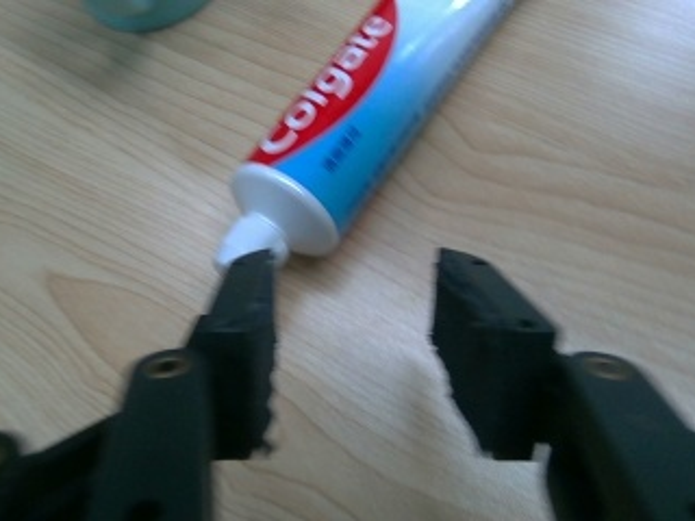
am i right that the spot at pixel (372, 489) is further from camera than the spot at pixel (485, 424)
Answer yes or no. Yes.
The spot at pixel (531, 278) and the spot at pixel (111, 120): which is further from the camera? The spot at pixel (111, 120).
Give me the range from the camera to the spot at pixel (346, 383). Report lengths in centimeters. 14.2cm.
